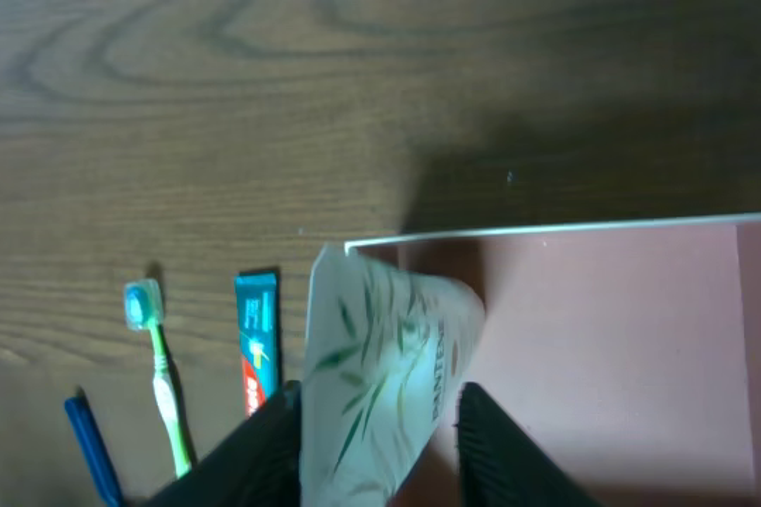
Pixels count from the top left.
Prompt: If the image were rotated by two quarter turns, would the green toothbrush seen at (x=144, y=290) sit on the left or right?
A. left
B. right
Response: B

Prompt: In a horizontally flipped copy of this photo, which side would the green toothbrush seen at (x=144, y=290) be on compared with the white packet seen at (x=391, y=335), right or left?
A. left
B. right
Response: B

